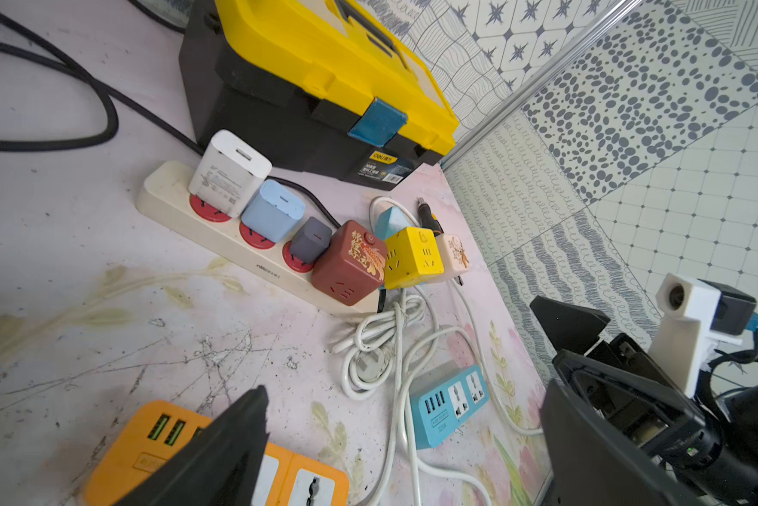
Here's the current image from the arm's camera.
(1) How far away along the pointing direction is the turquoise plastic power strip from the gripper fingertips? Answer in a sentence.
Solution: Projected onto the approach axis, the distance from the fingertips to the turquoise plastic power strip comes to 17.9 centimetres.
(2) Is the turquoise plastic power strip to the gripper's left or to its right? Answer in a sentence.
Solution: With the gripper as reference, the turquoise plastic power strip sits to the right.
